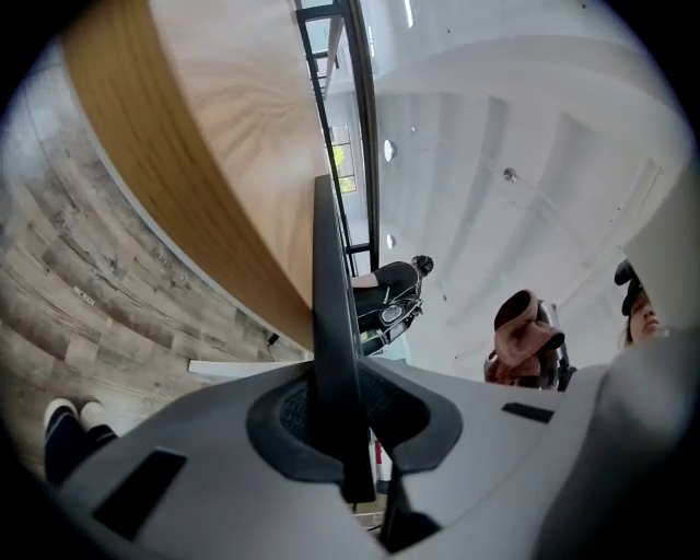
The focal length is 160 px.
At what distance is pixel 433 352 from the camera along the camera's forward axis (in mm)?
5437

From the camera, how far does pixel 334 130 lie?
5.531 meters

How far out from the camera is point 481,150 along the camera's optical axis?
2254 mm

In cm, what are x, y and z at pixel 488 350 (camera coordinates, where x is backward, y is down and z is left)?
(-315.2, 176.7, -341.7)

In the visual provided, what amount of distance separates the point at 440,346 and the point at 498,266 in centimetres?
368.2

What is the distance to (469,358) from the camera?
387.6 centimetres

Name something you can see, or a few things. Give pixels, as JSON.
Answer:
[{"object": "thin dark slab", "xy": [329, 284]}]

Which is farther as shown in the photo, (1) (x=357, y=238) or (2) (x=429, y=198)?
(1) (x=357, y=238)

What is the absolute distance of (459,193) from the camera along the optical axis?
130.46 inches

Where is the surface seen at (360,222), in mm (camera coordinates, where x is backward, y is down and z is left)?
(-8049, -2810, -594)

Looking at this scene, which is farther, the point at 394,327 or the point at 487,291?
the point at 487,291

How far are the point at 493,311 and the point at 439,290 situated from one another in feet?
7.682

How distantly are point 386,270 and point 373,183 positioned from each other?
2.130 ft

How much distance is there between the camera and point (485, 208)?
2736 mm

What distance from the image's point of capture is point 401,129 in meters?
4.355

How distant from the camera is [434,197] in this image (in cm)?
427.1

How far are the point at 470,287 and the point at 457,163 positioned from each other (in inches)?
121.19

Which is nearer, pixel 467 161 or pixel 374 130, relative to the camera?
pixel 374 130
